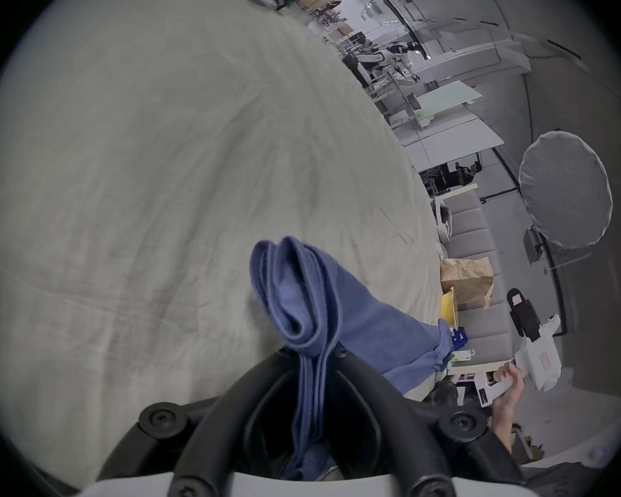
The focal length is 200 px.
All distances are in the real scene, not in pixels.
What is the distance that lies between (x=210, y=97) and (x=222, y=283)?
13.7cm

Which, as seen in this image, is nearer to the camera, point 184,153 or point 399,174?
point 184,153

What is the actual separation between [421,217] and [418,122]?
3.44m

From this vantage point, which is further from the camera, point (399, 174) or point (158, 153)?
point (399, 174)

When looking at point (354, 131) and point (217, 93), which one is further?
point (354, 131)

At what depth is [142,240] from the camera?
0.244 feet

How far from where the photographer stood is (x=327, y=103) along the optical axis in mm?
293

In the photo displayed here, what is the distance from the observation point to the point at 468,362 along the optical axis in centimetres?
70.3

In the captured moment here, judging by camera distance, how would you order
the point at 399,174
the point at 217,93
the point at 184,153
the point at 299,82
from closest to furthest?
the point at 184,153, the point at 217,93, the point at 299,82, the point at 399,174

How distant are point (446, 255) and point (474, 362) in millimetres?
634

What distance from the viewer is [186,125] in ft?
0.32

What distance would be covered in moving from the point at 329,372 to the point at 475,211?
4.721 ft

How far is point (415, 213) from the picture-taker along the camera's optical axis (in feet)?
2.03

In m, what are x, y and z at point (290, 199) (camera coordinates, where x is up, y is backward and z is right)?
(0.039, -0.161, -0.016)

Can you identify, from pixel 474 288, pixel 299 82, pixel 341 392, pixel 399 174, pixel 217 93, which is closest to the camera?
pixel 341 392

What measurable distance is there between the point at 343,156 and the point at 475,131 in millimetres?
3499

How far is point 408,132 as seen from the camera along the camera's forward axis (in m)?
3.24

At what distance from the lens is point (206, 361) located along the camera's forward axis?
8.5 cm

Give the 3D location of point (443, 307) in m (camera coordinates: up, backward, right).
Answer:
(-0.233, -0.671, 0.525)

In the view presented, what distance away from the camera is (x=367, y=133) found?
1.420 ft

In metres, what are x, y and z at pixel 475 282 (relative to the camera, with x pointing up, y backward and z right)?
(-0.138, -0.661, 0.693)

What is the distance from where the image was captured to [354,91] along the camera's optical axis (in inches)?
20.54

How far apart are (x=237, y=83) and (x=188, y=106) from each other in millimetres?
69
